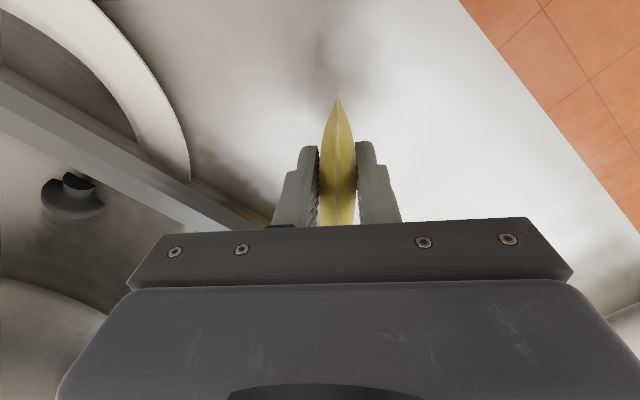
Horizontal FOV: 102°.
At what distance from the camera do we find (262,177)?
0.233 meters

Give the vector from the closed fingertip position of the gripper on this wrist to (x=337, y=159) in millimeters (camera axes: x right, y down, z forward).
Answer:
(-3, 9, -50)

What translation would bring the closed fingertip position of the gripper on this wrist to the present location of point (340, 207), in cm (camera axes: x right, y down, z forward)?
(0.0, 3.0, -2.9)

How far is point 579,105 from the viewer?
107.0 cm

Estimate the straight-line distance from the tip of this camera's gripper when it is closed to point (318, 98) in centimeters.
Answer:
5.6

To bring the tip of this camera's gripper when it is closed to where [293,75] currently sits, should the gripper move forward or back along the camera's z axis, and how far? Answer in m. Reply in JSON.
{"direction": "forward", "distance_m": 0.020}

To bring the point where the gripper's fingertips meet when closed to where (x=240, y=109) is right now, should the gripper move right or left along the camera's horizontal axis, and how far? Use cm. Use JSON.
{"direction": "left", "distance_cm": 7.1}

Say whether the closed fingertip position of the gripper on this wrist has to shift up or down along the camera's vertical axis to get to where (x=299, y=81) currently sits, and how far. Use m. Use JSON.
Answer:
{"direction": "up", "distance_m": 0.057}

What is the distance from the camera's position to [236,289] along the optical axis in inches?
2.55

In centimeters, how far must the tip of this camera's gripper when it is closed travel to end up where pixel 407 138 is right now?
7.4

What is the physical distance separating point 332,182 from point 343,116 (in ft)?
0.116

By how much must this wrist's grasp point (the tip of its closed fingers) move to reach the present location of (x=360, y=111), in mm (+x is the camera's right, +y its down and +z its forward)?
(19, -39, 32)

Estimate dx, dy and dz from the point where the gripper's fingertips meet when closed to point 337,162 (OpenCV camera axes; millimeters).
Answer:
(-3, 10, -49)

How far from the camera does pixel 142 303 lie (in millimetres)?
64

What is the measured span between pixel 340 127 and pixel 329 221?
5.1cm

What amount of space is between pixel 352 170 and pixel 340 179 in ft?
0.042

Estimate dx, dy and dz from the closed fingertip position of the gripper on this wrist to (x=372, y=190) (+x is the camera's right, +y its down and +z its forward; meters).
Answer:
(0.012, 0.022, -0.050)

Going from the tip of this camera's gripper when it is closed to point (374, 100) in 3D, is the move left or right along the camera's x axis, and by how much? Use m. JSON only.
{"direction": "right", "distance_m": 0.028}

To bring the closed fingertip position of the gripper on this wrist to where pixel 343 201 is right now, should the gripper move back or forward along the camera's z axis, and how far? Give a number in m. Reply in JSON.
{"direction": "back", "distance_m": 0.029}

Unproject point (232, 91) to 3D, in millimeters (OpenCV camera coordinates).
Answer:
(-63, -79, 190)
